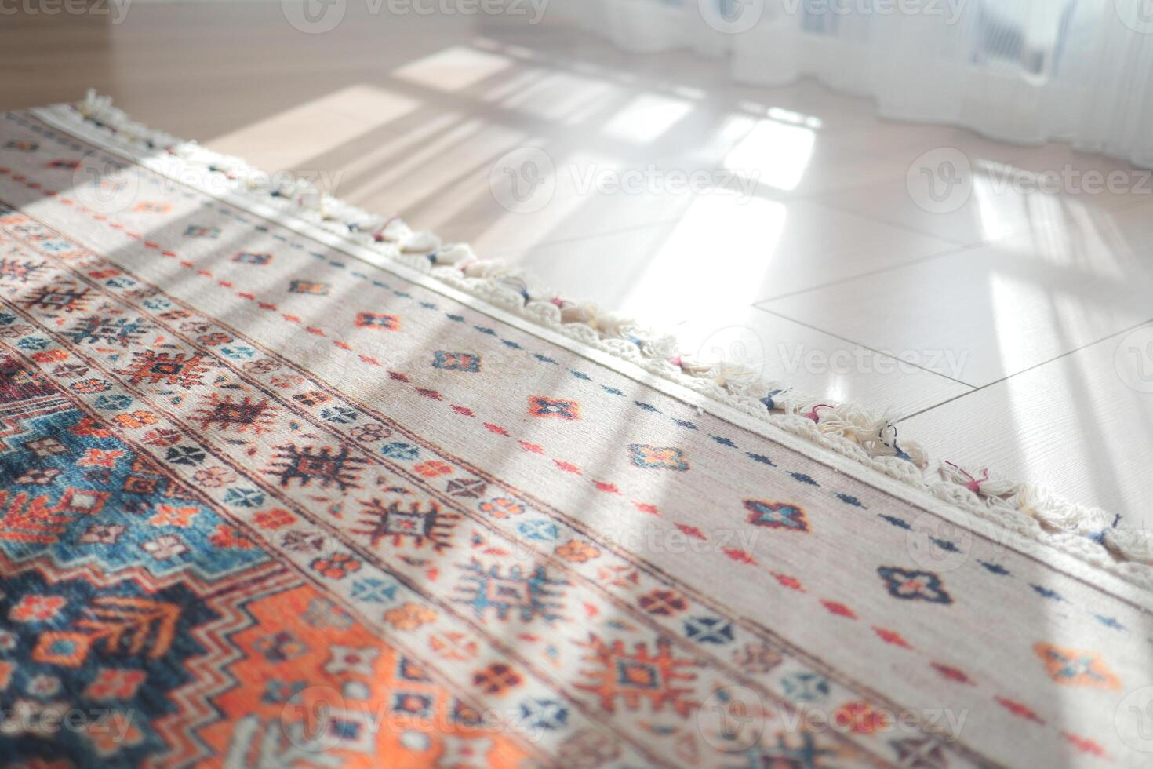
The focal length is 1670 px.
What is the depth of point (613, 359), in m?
1.150
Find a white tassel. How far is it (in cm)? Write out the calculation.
Pixel: (979, 482)
Endpoints: (941, 471), (1015, 493)
Size in the image = √((1015 − 941)² + (493 − 471)²) = 77 px
True size ≈ 4.5 cm
Depth = focal length × true size / size in the image = 1670 × 4.5 / 77 = 97.6 cm
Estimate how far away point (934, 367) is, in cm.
117.1
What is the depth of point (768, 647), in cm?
81.7
